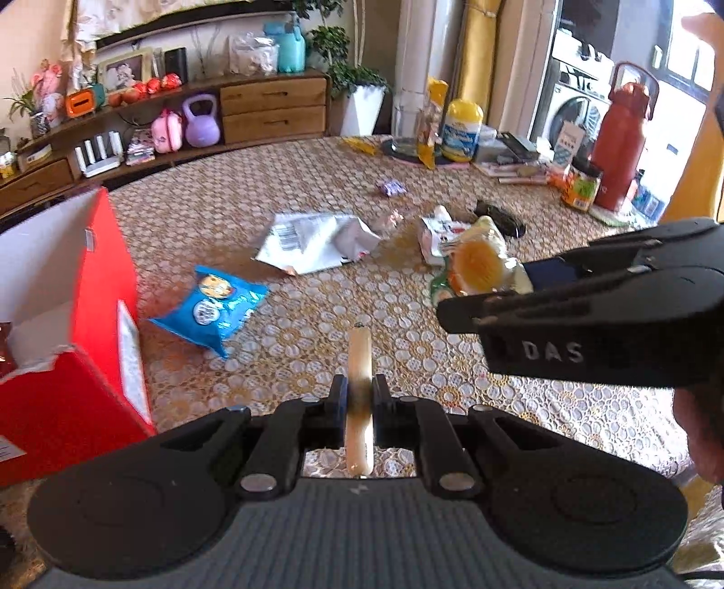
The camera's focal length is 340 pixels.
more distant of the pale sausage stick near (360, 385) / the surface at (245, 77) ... The surface at (245, 77)
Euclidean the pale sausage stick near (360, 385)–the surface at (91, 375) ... 5.3 in
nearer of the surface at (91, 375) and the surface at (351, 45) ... The surface at (91, 375)
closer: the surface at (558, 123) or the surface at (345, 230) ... The surface at (345, 230)
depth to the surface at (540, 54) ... 43.5 in
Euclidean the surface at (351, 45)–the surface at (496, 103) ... 31.5 in
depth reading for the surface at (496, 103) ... 55.0 in
